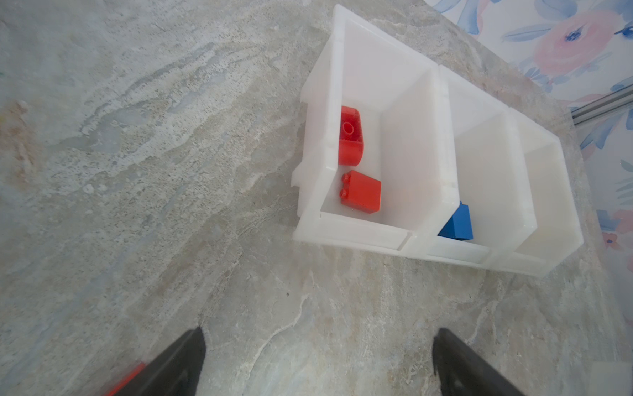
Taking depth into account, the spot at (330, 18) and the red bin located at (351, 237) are 10.7 inches apart.
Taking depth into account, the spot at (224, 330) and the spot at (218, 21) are 10.5 inches apart.
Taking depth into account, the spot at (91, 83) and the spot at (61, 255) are 4.7 inches apart.
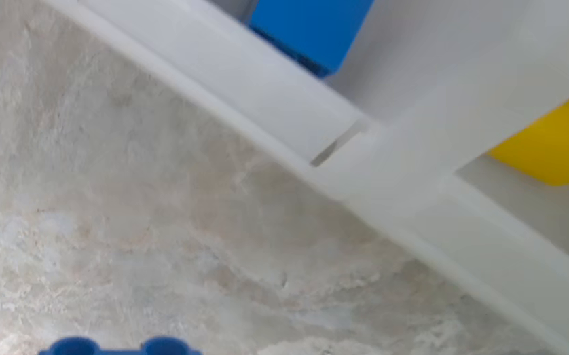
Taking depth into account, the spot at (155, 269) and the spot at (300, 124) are 3.0 inches apart.
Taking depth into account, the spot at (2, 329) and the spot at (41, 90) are 3.6 inches apart.
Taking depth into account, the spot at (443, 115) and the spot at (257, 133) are 2.0 inches apart.
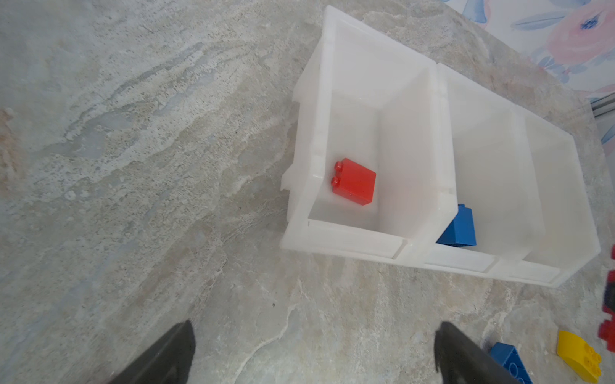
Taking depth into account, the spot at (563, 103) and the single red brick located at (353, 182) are 23.5 inches apart.
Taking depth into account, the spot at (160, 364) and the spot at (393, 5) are 18.3 inches apart.
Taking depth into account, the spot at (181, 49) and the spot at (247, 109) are 3.0 inches apart.
